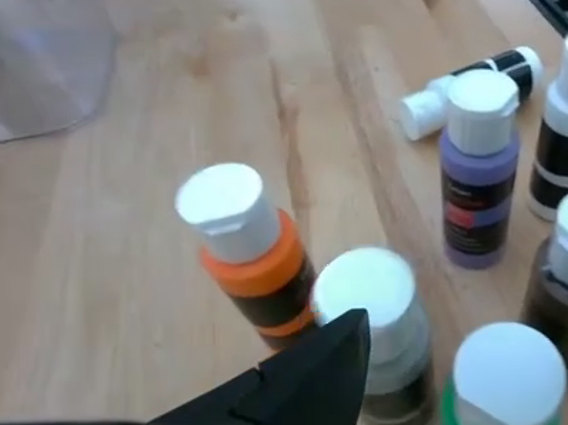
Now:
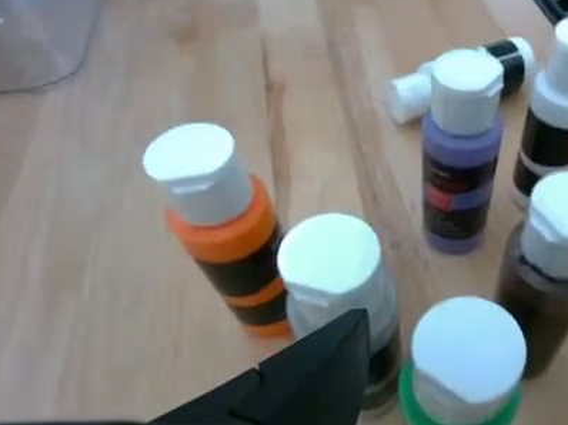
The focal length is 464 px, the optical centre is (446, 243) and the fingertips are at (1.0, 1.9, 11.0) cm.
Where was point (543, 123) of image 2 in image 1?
[558, 135]
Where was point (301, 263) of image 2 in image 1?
[339, 299]
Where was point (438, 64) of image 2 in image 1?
[452, 86]
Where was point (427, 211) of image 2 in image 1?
[447, 228]
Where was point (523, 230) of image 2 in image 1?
[549, 247]
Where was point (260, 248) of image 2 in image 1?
[290, 281]
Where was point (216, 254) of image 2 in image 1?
[248, 289]
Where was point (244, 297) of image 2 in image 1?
[276, 327]
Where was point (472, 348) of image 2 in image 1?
[513, 375]
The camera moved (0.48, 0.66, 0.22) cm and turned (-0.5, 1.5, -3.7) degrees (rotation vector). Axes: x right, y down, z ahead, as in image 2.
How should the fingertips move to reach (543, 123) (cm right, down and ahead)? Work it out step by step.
In image 1: (558, 135)
Lens distortion: small
Without the rotation = (558, 135) rotated by (0.5, -1.5, 3.7) degrees = (552, 138)
Parallax in y = 138 - 123 = 15 px
Pixels from centre = 138 - 243 = -105 px
Depth = (focal length × move down - pixels from centre × move ahead) / parallax = (464 × 0.66 - (-105) × 0.22) / 15 = (306.24 - (-23.1)) / 15 = 329.34 / 15 = 22.0 cm
Right of the camera = (x - centre x) × depth / focal length = (543 - 446) × 22.0 / 464 = 4.6 cm
Down from the camera = (y - centre y) × depth / focal length = (123 - 243) × 22.0 / 464 = -5.7 cm
From the fingertips = (right, down, depth) - fingertips = (4.6, -5.7, 22.0) - (1.0, 1.9, 11.0) = (3.6, -7.6, 11.0) cm
Would closing now pinch that exact spot? no
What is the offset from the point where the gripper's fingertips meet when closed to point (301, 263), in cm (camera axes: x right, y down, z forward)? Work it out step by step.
In image 1: (339, 299)
Lens distortion: small
Without the rotation = (339, 299) rotated by (0.5, -1.5, 3.7) degrees = (323, 288)
Parallax in y = 288 - 263 = 25 px
Pixels from centre = 288 - 243 = 45 px
Depth = (focal length × move down - pixels from centre × move ahead) / parallax = (464 × 0.66 - 45 × 0.22) / 25 = (306.24 - 9.9) / 25 = 296.34 / 25 = 11.9 cm
Right of the camera = (x - centre x) × depth / focal length = (301 - 446) × 11.9 / 464 = -3.7 cm
Down from the camera = (y - centre y) × depth / focal length = (263 - 243) × 11.9 / 464 = 0.5 cm
From the fingertips = (right, down, depth) - fingertips = (-3.7, 0.5, 11.9) - (1.0, 1.9, 11.0) = (-4.7, -1.4, 0.9) cm
Would closing now pinch that exact spot? maybe
